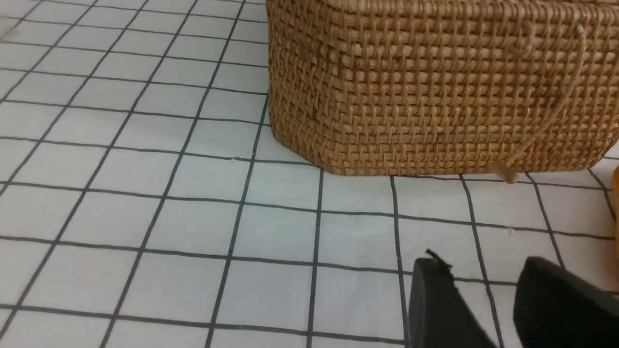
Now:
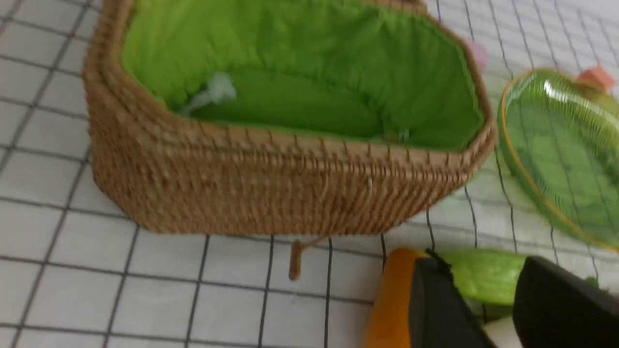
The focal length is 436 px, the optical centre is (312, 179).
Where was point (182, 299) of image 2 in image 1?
[382, 232]
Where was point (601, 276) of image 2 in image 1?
out of view
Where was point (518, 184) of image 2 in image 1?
out of view
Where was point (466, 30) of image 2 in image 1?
out of view
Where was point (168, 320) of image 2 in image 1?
[373, 251]
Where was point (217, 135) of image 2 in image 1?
out of view
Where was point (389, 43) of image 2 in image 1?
out of view
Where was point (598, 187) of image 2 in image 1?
out of view
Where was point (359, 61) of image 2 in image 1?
out of view
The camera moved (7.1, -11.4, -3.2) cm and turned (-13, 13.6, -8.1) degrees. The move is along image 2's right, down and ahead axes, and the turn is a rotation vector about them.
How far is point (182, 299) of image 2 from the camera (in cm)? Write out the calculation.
Match in image 1: (382, 232)
Lens distortion: small
Without the rotation = (382, 232) rotated by (13, -13.6, 8.1) degrees = (277, 134)
Shift in y = 134 - 299 = -165 px
Pixels from centre = 134 - 179 = -45 px
Depth = (focal length × move down - pixels from centre × move ahead) / shift = (436 × (-11.4) - (-45) × (-3.2)) / (-165) = (-4970.4 - 144) / (-165) = -5114.4 / (-165) = 31.0 cm
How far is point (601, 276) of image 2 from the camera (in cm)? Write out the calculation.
Match in image 1: out of view, so can't triangulate
Depth by eye ≈ 47.7 cm
